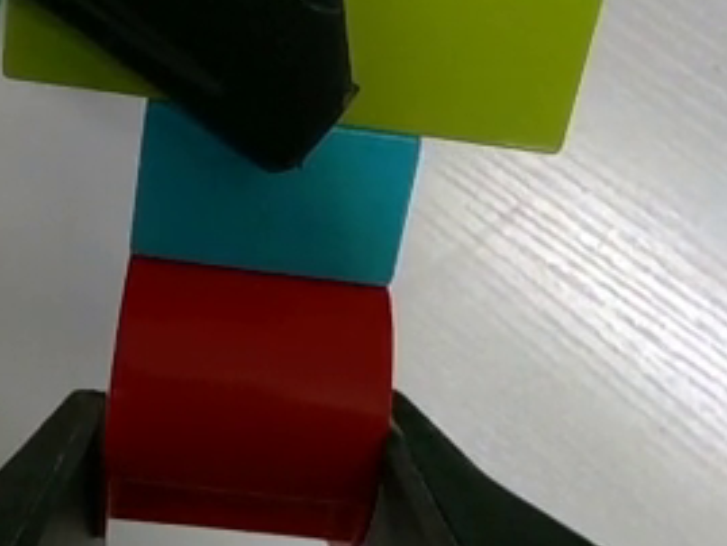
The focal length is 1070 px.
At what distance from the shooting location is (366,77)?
119 mm

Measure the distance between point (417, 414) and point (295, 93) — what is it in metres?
0.045

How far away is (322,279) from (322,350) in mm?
10

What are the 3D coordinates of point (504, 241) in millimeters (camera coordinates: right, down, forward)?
(41, -9, 323)

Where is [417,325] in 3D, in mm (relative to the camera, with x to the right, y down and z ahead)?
(16, 16, 325)

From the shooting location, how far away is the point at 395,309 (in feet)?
1.067

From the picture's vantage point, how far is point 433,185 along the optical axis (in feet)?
1.059

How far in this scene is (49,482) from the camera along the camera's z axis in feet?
0.339

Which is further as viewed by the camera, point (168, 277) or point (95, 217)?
point (95, 217)

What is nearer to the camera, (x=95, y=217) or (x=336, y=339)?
(x=336, y=339)

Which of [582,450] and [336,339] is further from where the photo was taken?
[582,450]

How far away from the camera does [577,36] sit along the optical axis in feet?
0.389

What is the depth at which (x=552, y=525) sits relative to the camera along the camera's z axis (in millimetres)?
97

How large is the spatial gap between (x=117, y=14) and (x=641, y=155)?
0.800ft

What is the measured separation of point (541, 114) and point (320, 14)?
3.0cm

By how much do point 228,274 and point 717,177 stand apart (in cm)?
22.7

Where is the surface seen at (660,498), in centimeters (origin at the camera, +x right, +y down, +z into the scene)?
(8.7, 6.7, 32.6)

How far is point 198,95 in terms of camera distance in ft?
0.350

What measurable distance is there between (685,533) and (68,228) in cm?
20.8

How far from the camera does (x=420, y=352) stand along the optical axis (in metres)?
0.326

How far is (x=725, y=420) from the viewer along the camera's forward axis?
0.324m
